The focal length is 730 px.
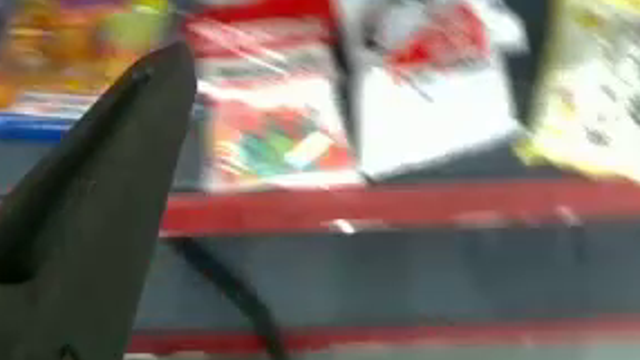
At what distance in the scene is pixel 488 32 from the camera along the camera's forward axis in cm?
60.2

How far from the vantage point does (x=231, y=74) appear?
0.621m

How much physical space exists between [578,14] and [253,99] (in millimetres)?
290

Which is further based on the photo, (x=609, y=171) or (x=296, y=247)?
(x=296, y=247)

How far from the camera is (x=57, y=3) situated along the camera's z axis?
0.664m

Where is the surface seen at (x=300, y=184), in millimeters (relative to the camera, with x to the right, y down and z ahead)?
(-14, 3, 615)

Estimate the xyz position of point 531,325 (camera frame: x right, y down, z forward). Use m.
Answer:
(0.276, 0.188, 0.959)

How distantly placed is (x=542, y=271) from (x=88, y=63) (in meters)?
0.625

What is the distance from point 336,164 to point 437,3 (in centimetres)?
16.0

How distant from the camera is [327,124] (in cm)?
61.3

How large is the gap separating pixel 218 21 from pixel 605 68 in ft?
1.083

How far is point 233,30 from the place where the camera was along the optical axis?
2.053ft

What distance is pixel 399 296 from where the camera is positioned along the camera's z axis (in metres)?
0.984

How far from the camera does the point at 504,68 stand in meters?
0.620

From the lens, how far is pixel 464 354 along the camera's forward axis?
41.33 inches

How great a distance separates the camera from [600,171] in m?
0.566

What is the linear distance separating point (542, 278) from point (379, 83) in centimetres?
48.2

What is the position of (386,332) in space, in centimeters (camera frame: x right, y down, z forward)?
(8.9, 19.6, 98.6)

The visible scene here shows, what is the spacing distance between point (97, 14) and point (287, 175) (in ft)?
0.727

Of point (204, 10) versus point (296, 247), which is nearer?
point (204, 10)
